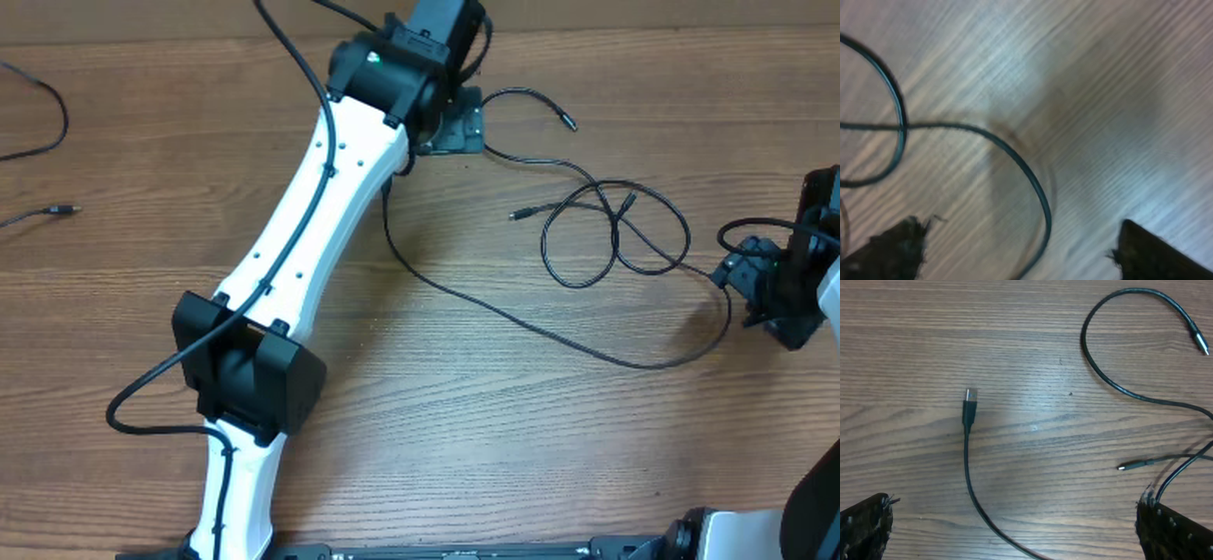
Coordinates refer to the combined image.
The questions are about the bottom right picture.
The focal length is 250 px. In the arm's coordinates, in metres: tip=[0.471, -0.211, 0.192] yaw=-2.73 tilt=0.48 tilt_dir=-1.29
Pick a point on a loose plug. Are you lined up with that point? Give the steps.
Loose plug: at (969, 403)
Spot straight below the gripper: (1005, 454)
Offset right in the image ≈ -0.041 m
Offset up in the image ≈ 0.056 m
Image right, in the arm's axes = (cos(yaw), sin(yaw)) = (cos(-2.73), sin(-2.73)) = (-0.916, -0.400)
Image up, in the arm's axes = (-sin(yaw), cos(yaw)) = (0.400, -0.916)
Move = offset right × image right + offset up × image up = -0.041 × (-0.916, -0.400) + 0.056 × (0.400, -0.916) = (0.060, -0.035) m
Goal = tip + move = (0.471, -0.211) + (0.060, -0.035) = (0.531, -0.246) m
Length of the move = √(0.060² + (-0.035)²) = 0.069 m
Lined up (within 0.02 m)? 0.069 ≥ 0.02, so no
